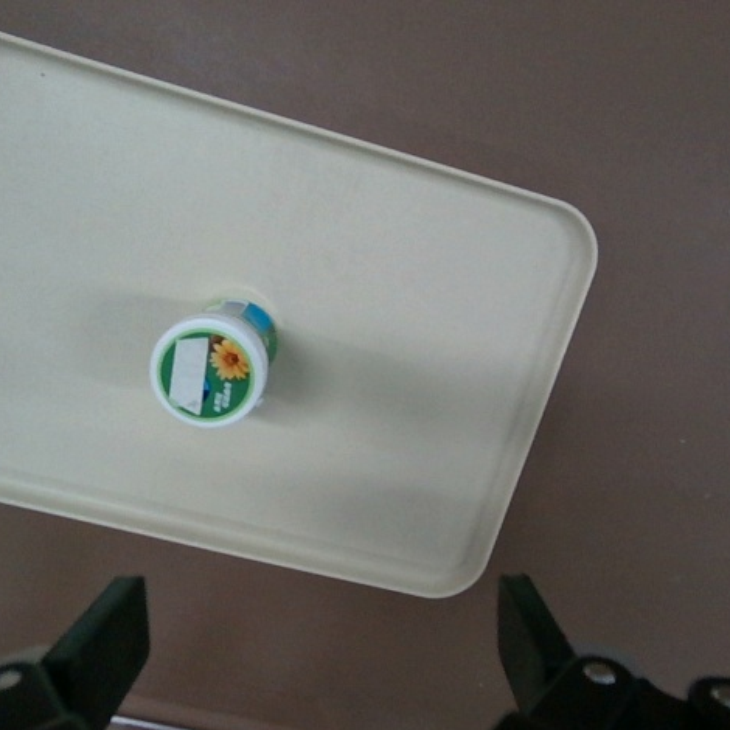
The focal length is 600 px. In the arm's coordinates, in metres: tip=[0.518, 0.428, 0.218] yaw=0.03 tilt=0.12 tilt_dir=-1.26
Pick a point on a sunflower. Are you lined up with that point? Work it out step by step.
Sunflower: at (229, 361)
Spot straight below the gripper: (336, 372)
Gap right in the image ≈ -0.044 m
Gap up in the image ≈ 0.032 m
Image right, in the arm's axes = (cos(yaw), sin(yaw)) = (cos(0.03), sin(0.03)) = (1.000, 0.030)
Image up, in the arm's axes = (-sin(yaw), cos(yaw)) = (-0.030, 1.000)
Move = gap right · image right + gap up · image up = -0.044 · (1.000, 0.030) + 0.032 · (-0.030, 1.000) = (-0.045, 0.031) m
Goal = tip + move = (0.518, 0.428) + (-0.045, 0.031) = (0.473, 0.459) m
Length of the move = √((-0.045)² + 0.031²) = 0.055 m
Lined up (within 0.02 m)? 0.055 ≥ 0.02, so no
